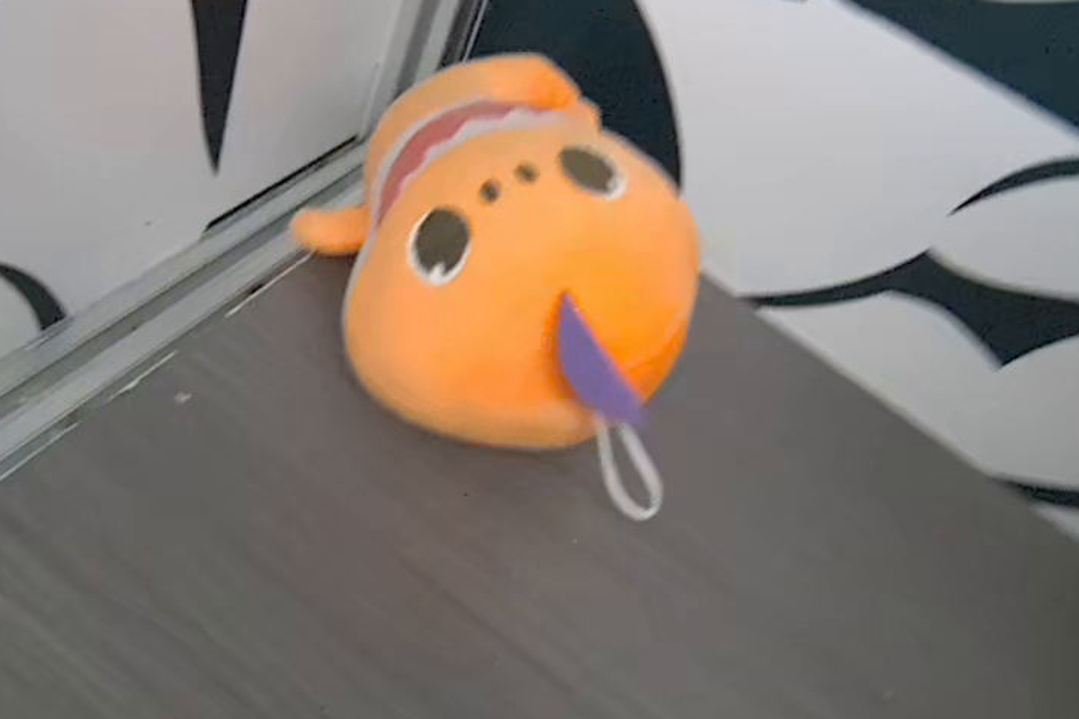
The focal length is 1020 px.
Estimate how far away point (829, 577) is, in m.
0.401
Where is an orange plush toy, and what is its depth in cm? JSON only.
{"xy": [521, 237], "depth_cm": 31.2}
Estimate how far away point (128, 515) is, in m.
0.318
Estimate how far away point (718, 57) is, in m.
0.488
